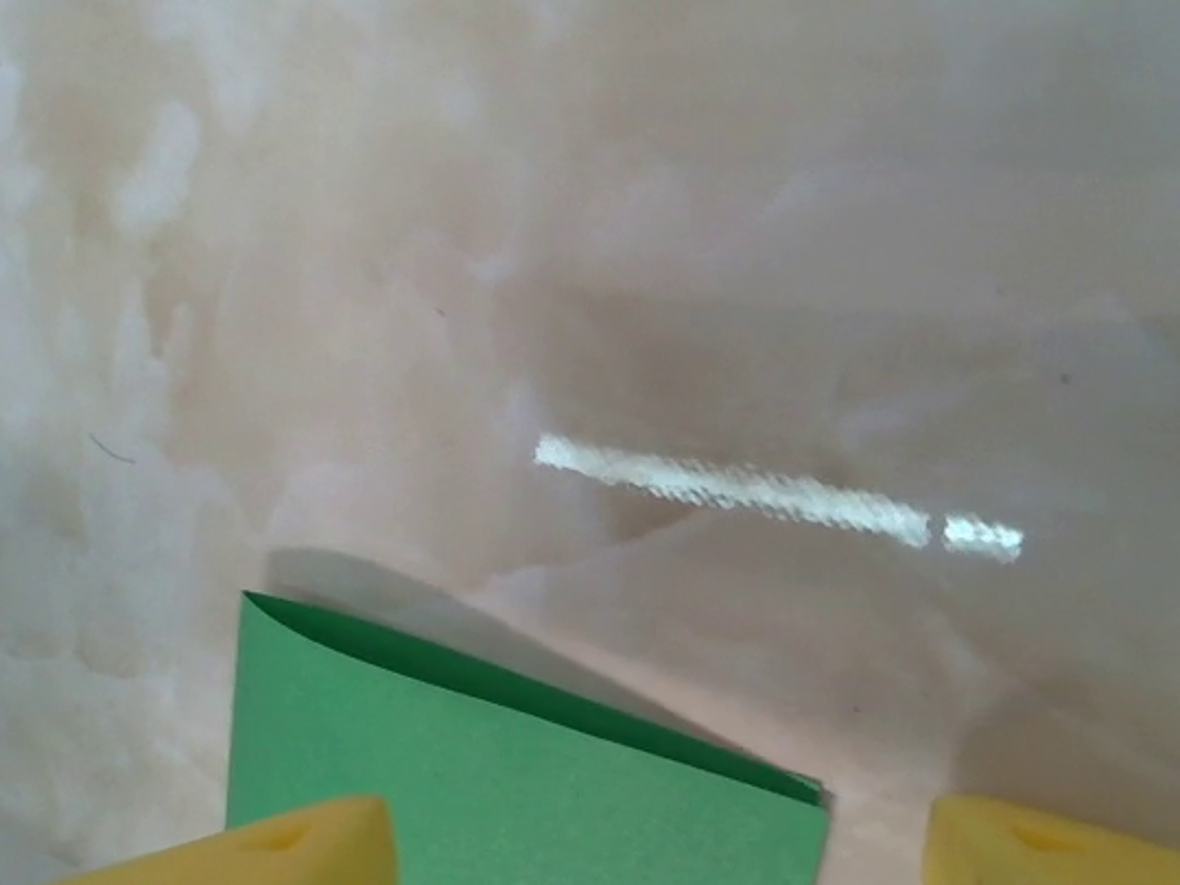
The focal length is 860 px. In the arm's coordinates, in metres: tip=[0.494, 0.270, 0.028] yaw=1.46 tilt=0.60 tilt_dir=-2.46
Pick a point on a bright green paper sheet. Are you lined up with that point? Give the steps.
Bright green paper sheet: pixel (608, 868)
Going straight down, the gripper lands at: (716, 788)
Gap right in the picture ≈ -0.016 m
Gap up in the picture ≈ -0.014 m
Picture right, in the arm's axes = (cos(yaw), sin(yaw)) = (cos(1.46), sin(1.46)) = (0.111, 0.994)
Picture up, in the arm's axes = (-sin(yaw), cos(yaw)) = (-0.994, 0.111)
Move = gap right × picture right + gap up × picture up = -0.016 × (0.111, 0.994) + (-0.014) × (-0.994, 0.111) = (0.012, -0.017) m
Target = tip + move = (0.494, 0.270) + (0.012, -0.017) = (0.506, 0.253) m
Distance to move = √(0.012² + (-0.017)²) = 0.021 m
Lined up (within 0.02 m)? 0.021 ≥ 0.02, so no
